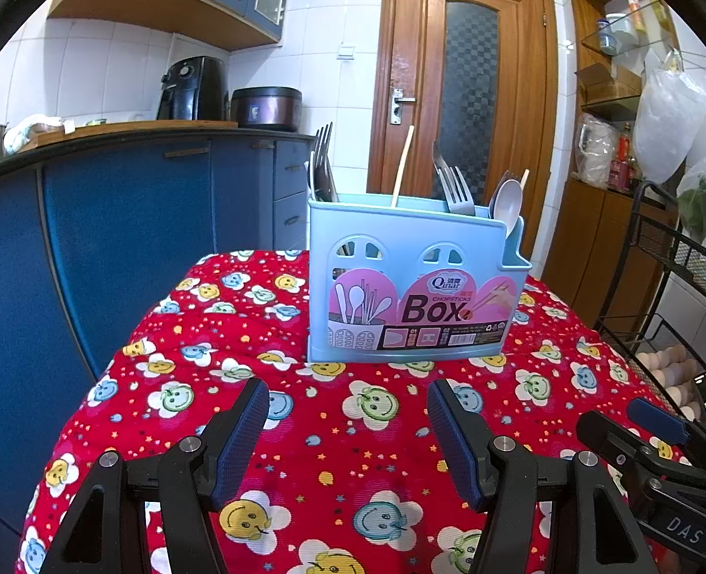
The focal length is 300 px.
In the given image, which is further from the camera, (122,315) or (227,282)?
(122,315)

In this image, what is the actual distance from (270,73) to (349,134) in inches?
21.60

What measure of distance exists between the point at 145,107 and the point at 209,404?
1.225m

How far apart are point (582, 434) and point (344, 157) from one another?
144.2 cm

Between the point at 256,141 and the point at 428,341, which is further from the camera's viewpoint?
the point at 256,141

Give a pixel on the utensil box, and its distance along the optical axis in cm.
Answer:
(413,283), 21.5 cm

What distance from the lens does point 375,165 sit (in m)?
1.344

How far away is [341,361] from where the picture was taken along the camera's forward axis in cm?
24.8

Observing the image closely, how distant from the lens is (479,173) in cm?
126.9

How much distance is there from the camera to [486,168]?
124.9 cm

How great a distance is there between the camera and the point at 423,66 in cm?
109.8

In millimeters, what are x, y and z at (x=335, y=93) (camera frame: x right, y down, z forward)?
(-79, -922, 1231)

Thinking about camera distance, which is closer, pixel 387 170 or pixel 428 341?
pixel 428 341

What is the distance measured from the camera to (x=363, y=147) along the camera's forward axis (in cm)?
132.8

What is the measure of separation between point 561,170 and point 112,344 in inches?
68.47

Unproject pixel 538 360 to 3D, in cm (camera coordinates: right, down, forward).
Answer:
(18.1, 6.8, 24.8)

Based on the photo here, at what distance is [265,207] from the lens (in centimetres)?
104.3

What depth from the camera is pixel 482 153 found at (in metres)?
1.226
